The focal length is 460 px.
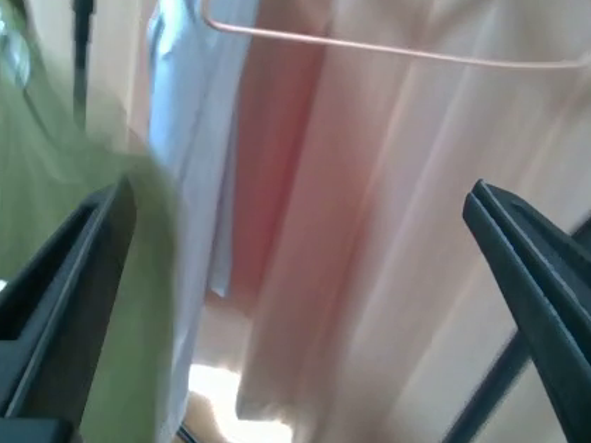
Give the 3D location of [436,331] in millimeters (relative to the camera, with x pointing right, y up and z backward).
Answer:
(190, -148, -623)

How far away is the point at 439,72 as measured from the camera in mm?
514

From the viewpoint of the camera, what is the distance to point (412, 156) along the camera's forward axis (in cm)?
56.1

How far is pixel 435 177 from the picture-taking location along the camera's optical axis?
555 millimetres

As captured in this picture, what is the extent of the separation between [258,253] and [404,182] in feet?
0.95

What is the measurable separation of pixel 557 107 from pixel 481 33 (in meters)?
0.11

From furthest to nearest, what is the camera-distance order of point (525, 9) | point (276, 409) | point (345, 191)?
point (276, 409)
point (345, 191)
point (525, 9)

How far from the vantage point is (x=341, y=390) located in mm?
757

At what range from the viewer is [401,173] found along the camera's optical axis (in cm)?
57.6

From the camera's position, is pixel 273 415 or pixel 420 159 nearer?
pixel 420 159

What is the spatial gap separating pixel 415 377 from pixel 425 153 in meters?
0.33

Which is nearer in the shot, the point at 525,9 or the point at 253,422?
the point at 525,9

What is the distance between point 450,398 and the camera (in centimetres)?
64.7

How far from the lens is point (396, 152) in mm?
572

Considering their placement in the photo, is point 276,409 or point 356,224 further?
point 276,409

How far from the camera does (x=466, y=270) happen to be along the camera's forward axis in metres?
0.57

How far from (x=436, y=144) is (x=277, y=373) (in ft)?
1.69

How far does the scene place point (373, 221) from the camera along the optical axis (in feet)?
2.04

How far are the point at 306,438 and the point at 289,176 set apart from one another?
1.661 ft

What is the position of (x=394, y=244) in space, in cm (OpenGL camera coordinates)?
(13.2, -3.0, -61.4)

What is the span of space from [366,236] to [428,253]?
0.09 metres

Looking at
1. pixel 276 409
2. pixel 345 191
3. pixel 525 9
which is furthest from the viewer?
pixel 276 409

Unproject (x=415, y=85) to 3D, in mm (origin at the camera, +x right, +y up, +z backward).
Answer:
(139, 158, -530)
